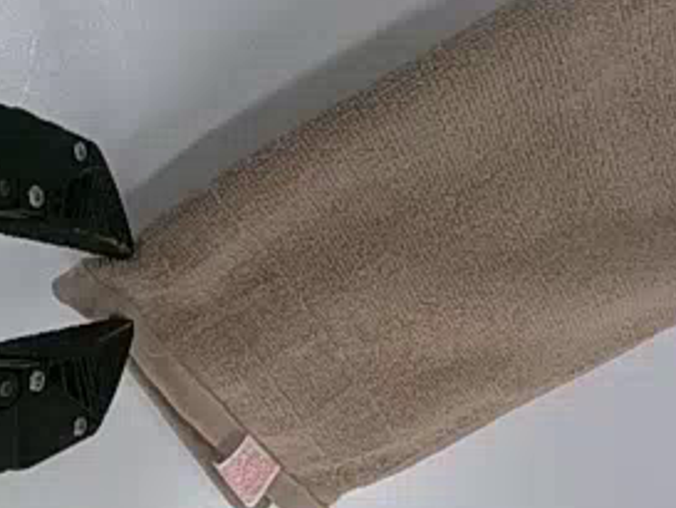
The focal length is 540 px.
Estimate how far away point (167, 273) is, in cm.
21.1
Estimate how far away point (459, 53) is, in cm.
19.0
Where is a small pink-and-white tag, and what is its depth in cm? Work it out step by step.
Position in the image: (246, 472)
Edge pixels: (232, 488), (267, 453)
Apparent size = √((267 - 232)² + (488 - 453)²) = 49 px
True size ≈ 2.3 cm
Depth = focal length × true size / apparent size = 540 × 2.3 / 49 = 25.3 cm
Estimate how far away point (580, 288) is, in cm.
22.4
